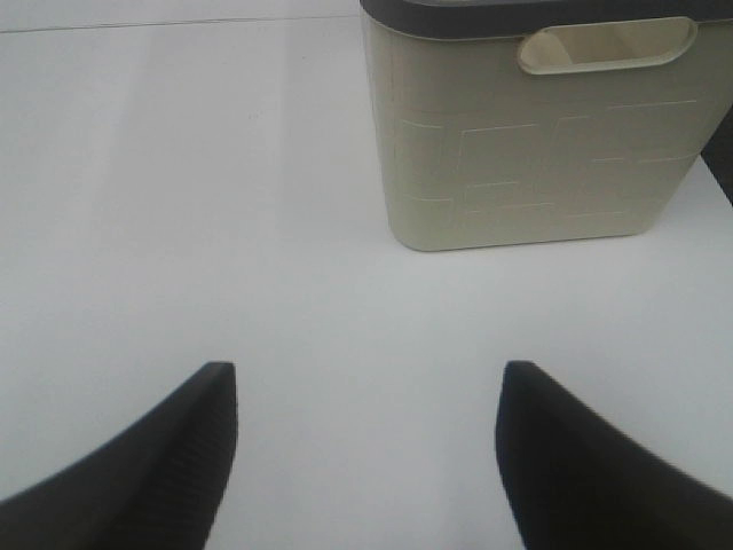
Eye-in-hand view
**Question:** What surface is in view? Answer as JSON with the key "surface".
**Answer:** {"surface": "smooth, pale flat surface"}

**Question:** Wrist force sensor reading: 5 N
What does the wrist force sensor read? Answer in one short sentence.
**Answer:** The wrist force sensor reads 5 N.

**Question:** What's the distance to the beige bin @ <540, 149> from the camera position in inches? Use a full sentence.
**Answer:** By my estimate, the beige bin @ <540, 149> is 14 inches from the camera.

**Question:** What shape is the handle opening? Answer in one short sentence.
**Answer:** The handle opening is long with rounded corners.

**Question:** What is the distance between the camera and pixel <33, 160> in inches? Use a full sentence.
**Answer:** The estimated depth of pixel <33, 160> from the camera is 20 inches.

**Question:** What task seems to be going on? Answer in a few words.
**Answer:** Unclear; open gripper facing a bin

